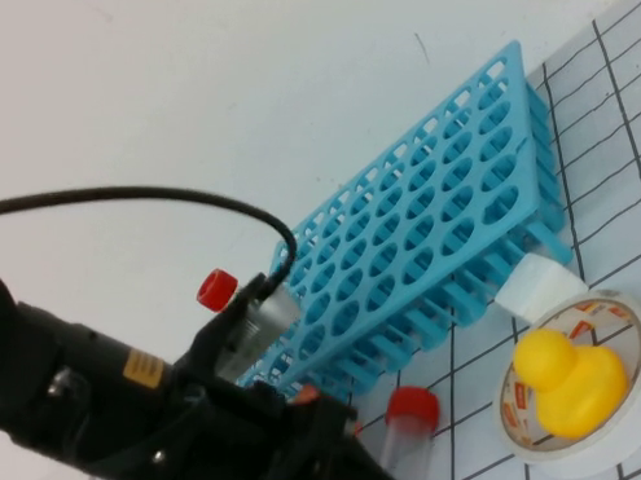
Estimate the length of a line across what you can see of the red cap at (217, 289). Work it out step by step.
Actual size ≈ 2.6 cm
Opposite edges: (206, 307), (228, 273)
Size in the image = √((228 − 206)² + (307 − 273)²) = 40 px
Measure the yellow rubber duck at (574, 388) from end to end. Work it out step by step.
Actual size ≈ 4.8 cm
Opposite edges: (514, 368), (619, 404)
Size in the image = √((619 − 514)² + (404 − 368)²) = 111 px
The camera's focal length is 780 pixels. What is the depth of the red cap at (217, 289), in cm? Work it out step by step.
Depth = focal length × actual size / size in the image = 780 × 2.6 / 40 = 50.7 cm
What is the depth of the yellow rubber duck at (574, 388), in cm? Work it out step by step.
Depth = focal length × actual size / size in the image = 780 × 4.8 / 111 = 33.7 cm
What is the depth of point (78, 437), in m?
0.32
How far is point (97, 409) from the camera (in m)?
0.33
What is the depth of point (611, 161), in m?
0.46
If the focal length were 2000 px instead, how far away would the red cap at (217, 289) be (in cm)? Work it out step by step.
Depth = focal length × actual size / size in the image = 2000 × 2.6 / 40 = 130.0 cm
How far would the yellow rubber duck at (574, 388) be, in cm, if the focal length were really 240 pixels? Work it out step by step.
Depth = focal length × actual size / size in the image = 240 × 4.8 / 111 = 10.4 cm
